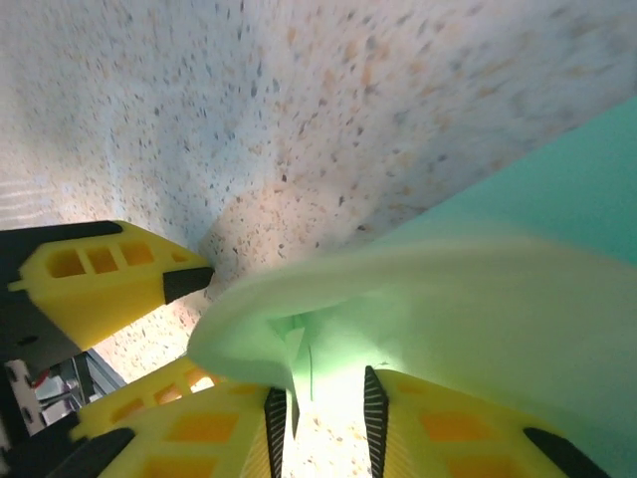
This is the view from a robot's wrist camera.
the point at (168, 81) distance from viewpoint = 0.15m
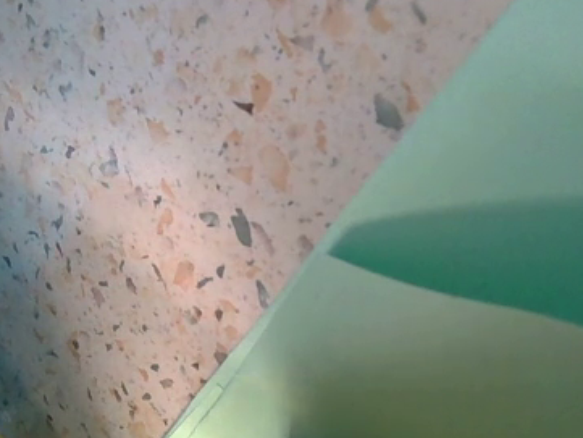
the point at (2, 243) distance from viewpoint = 0.12m
